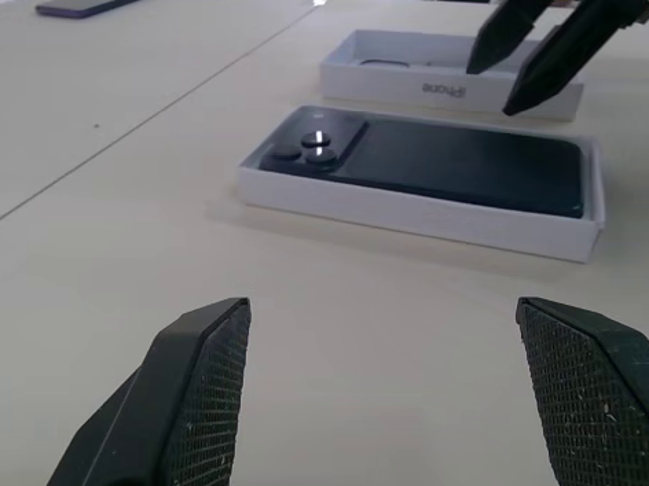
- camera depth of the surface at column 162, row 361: 7 centimetres
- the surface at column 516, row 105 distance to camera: 32 centimetres
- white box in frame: yes
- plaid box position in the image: not visible
